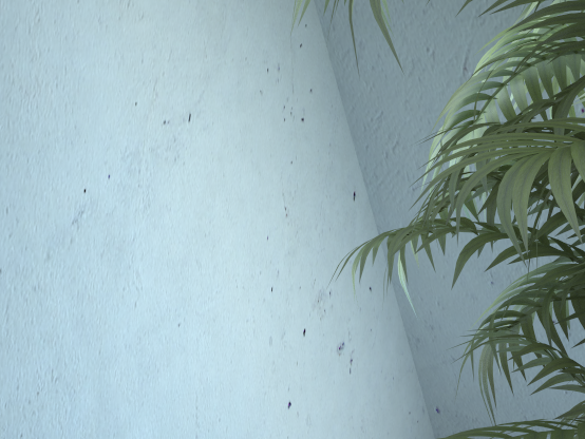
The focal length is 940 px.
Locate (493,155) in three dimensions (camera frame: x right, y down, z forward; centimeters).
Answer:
(13, -4, 61)

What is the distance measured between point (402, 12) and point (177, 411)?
96cm

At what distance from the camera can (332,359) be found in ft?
7.46

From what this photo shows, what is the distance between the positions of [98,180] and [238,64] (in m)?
0.45

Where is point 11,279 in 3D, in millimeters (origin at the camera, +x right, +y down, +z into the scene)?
(-441, 94, 1440)

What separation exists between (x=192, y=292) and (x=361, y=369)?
28.5 inches

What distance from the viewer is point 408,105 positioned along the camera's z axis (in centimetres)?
215

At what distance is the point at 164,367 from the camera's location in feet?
5.78

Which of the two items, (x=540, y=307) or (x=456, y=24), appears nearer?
(x=540, y=307)

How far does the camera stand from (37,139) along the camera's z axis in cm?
147

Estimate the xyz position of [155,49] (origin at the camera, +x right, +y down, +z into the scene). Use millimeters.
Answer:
(-249, -311, 1686)

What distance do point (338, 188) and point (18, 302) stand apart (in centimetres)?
98

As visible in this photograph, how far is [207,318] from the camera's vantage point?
186 cm

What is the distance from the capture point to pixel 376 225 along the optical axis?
2415 mm

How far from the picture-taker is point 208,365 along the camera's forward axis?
6.14 ft

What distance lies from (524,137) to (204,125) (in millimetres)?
1235

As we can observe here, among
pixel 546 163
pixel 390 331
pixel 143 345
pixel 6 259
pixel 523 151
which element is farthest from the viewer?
pixel 390 331

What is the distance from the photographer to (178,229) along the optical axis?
1772 mm

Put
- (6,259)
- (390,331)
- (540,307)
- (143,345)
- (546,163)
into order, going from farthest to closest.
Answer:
1. (390,331)
2. (143,345)
3. (6,259)
4. (540,307)
5. (546,163)

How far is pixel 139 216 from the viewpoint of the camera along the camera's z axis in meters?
1.68

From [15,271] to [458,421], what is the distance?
160 cm

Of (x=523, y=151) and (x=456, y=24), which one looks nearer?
(x=523, y=151)
